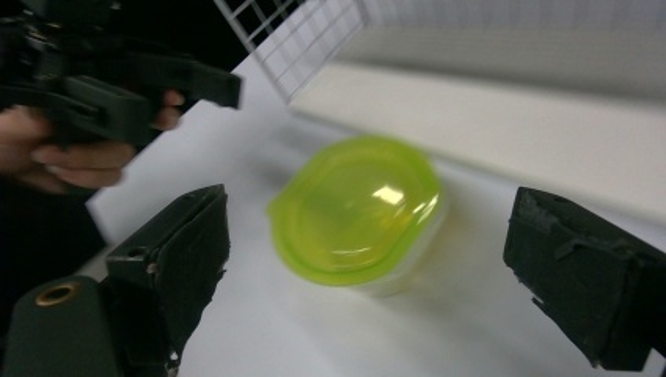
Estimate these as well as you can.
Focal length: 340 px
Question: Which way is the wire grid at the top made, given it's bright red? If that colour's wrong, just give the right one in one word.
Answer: White

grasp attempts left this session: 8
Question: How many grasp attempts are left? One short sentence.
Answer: There are 8 grasp attempts left.

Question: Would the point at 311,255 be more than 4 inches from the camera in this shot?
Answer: yes

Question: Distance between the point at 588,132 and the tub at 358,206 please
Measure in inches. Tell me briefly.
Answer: 6.0 inches or so.

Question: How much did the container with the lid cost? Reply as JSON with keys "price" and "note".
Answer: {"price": null, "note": "can't tell the price from the photo"}

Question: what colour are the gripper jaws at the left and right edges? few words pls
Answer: Black or very dark

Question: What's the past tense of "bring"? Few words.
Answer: It's "brought"

